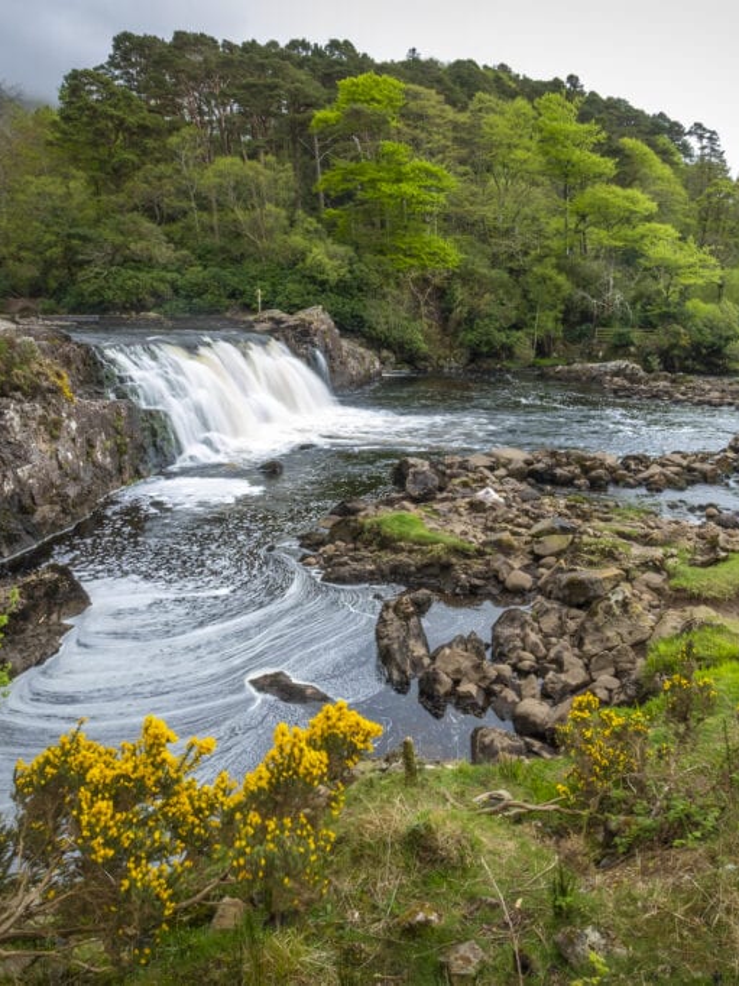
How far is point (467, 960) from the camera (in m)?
3.547
